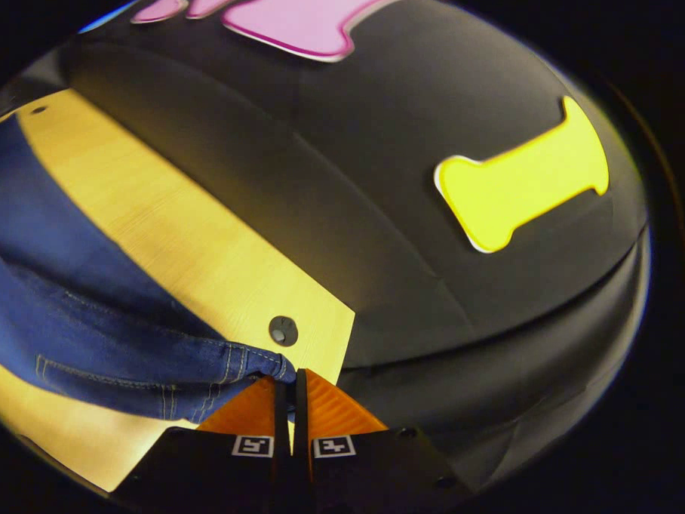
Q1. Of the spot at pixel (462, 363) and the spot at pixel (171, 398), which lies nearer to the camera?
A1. The spot at pixel (171, 398), I think.

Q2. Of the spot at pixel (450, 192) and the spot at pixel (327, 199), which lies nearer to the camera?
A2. The spot at pixel (450, 192), I think.

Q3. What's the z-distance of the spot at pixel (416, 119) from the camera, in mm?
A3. I'd say 184 mm.

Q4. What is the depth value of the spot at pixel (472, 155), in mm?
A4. Around 195 mm.

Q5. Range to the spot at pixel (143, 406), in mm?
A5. Looks like 137 mm.

